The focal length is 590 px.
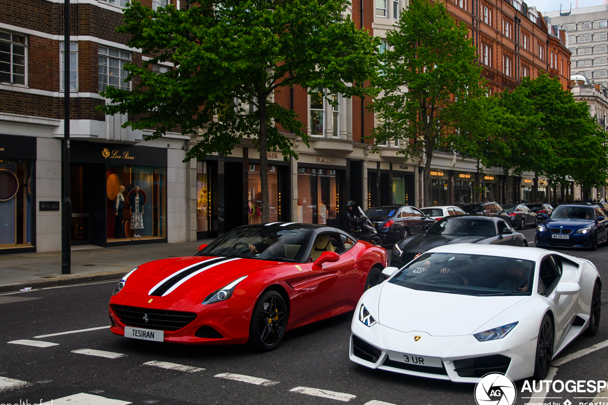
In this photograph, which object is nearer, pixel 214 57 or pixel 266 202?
pixel 214 57

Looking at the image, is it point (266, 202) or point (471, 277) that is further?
point (266, 202)

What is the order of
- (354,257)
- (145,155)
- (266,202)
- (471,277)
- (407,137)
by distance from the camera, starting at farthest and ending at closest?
(407,137) > (145,155) > (266,202) > (354,257) > (471,277)

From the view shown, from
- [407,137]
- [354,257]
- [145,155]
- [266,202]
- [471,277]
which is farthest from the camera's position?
[407,137]

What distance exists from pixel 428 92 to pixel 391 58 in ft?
9.04

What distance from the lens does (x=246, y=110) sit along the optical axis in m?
27.0

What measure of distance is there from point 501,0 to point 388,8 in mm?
27141

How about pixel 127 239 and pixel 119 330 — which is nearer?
pixel 119 330

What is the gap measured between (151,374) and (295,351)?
1621mm

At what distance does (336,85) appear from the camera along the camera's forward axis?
678 inches

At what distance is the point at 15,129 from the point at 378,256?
45.7ft

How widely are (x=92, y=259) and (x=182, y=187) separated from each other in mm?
7336

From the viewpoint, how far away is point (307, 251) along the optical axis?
725 cm

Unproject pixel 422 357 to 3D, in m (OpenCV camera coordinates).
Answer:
(0.98, 1.29, 4.87)

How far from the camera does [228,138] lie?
64.5 feet

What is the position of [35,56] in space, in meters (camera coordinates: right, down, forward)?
(-8.57, -4.67, 18.76)

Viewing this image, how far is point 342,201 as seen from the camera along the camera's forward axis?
3393cm

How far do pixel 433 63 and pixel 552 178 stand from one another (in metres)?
29.5

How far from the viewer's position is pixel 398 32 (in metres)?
32.0

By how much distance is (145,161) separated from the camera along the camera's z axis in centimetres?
2206

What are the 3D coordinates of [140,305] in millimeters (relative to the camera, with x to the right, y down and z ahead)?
(-1648, 1032, 5919)

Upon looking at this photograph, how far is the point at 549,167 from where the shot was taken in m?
48.0

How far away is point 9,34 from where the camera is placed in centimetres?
1815
